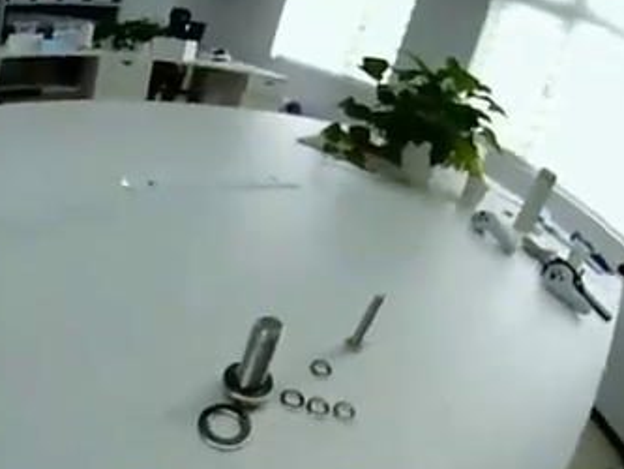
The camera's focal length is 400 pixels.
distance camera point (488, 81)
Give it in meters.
Looks like 2.354m.

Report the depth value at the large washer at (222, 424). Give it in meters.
Looks like 0.227m.

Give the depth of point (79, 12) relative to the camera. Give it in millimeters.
Its depth is about 3643mm.

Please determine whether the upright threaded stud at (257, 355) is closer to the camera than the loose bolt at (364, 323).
Yes

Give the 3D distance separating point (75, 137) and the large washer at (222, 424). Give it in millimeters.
roughly 606mm

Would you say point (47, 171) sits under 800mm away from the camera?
Yes

